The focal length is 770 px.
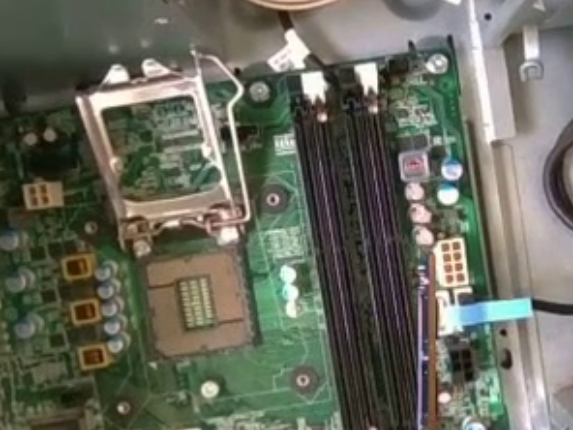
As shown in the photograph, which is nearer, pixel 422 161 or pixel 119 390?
pixel 422 161

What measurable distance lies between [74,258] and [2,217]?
0.035 m

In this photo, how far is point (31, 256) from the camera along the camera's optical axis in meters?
0.323

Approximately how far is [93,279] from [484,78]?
0.178m

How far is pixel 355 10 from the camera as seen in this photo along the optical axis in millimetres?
319

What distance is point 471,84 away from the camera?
12.32 inches

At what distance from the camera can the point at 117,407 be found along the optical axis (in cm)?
32.0

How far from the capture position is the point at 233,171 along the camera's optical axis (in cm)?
31.3

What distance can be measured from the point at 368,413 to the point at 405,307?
0.046m

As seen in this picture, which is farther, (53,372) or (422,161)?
(53,372)

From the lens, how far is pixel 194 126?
0.316m

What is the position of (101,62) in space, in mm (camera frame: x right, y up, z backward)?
(-67, 55, -294)

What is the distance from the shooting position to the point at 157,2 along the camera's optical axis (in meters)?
0.231

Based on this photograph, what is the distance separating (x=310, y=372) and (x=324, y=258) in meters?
0.048

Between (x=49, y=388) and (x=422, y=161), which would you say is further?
(x=49, y=388)

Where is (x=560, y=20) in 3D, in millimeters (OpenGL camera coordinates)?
(107, 76, -293)

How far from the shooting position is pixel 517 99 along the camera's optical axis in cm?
31.7

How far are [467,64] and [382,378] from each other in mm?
133

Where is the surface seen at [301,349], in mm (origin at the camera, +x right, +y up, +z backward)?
(6, -55, -313)

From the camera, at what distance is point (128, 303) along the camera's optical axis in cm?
31.9

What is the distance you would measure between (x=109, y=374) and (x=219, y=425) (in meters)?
0.050
